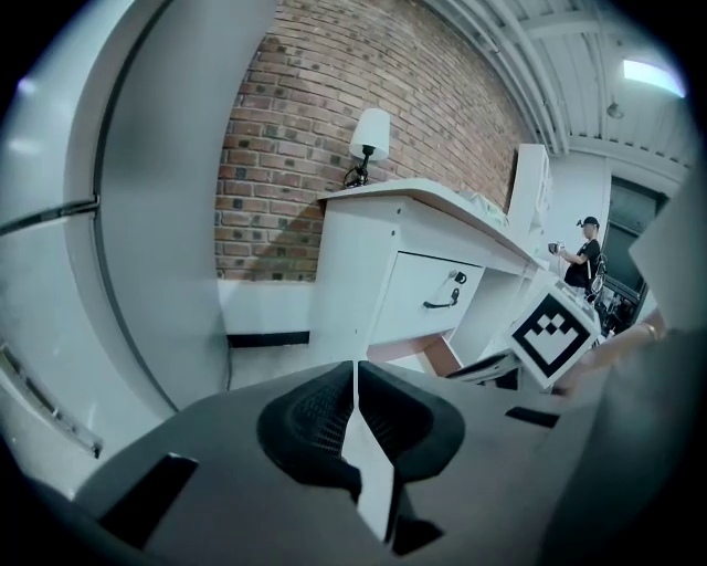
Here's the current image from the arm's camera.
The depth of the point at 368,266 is 32.6 cm.
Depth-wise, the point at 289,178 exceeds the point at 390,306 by 31.3 cm.
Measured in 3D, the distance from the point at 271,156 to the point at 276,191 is 15.1 cm.
